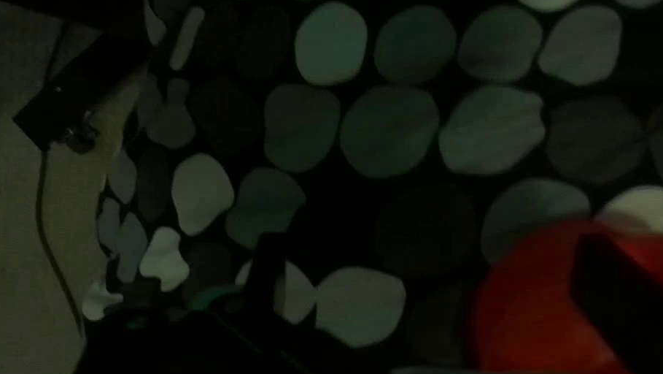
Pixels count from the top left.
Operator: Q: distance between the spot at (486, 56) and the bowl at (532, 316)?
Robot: They're about 12.7 centimetres apart.
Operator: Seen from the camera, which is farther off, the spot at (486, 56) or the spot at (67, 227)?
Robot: The spot at (67, 227) is farther.
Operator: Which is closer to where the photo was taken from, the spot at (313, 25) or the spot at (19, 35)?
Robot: Pretty sure it's the spot at (313, 25).
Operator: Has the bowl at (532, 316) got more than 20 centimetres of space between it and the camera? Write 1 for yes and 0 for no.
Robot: 1
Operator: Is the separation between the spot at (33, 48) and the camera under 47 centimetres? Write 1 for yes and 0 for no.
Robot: 0
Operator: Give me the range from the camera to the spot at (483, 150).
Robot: Roughly 26.1 centimetres.
